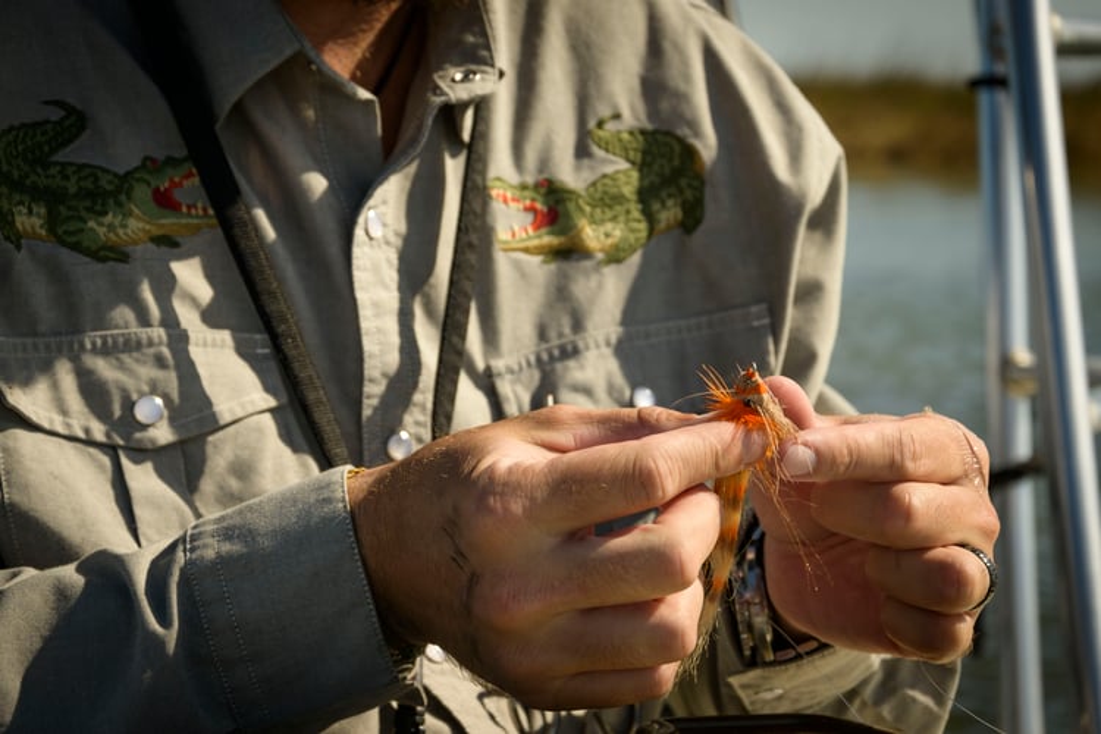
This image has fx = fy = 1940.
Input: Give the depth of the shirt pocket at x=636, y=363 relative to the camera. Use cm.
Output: 81.4cm
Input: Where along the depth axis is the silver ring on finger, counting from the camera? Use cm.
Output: 67.3cm
